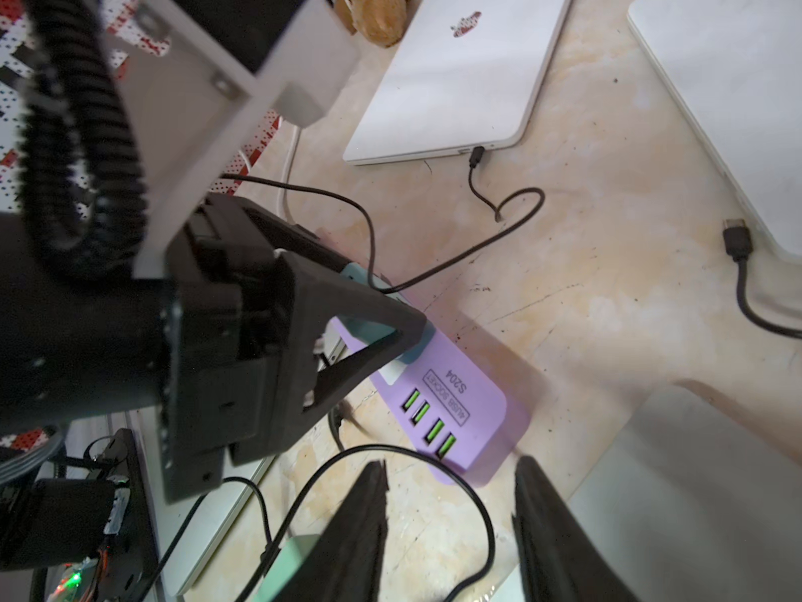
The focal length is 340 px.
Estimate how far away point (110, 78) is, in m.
0.073
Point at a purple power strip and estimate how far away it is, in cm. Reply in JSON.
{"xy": [487, 423], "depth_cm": 15.4}
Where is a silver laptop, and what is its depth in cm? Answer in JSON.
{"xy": [454, 99], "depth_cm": 30.6}
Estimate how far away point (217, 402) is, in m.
0.089
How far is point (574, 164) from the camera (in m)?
0.226
